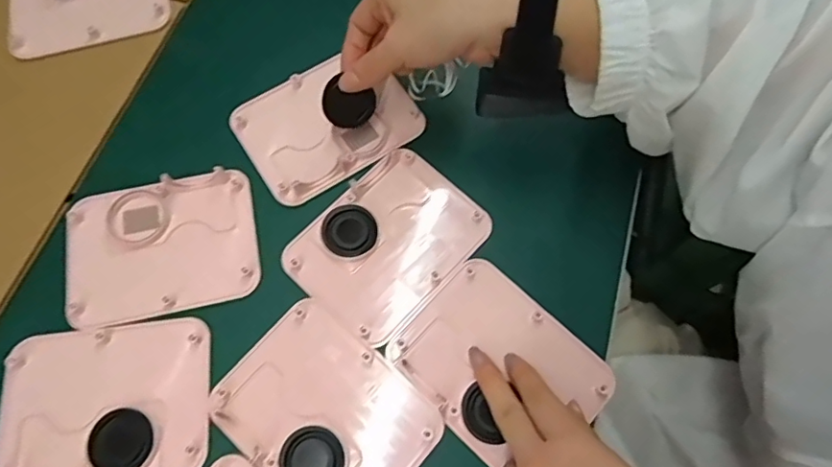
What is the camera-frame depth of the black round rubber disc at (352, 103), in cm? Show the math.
Edge pixels: (321, 101), (376, 101)
True size across the view ≈ 3.9 cm
Size in the image = 376 - 321 = 55 px
Focal length ≈ 550 px
Distance = focal length · true size / size in the image = 550 · 3.9 / 55 = 39.0 cm
